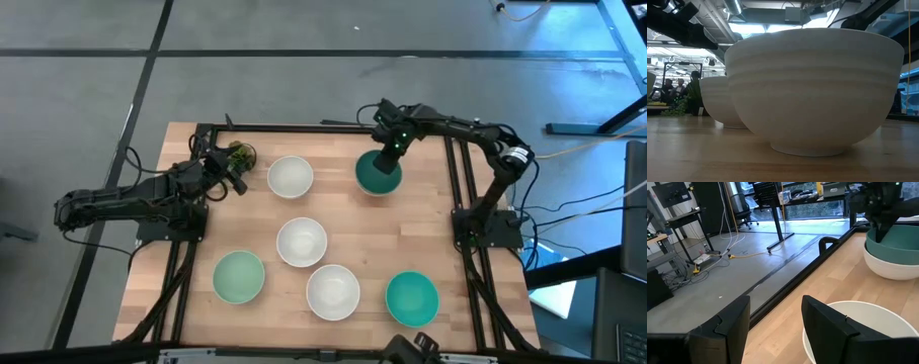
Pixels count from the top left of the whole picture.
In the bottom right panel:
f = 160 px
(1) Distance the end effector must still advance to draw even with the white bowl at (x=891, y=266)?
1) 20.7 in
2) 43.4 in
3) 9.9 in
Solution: 3) 9.9 in
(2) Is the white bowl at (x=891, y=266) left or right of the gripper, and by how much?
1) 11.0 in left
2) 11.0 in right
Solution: 2) 11.0 in right
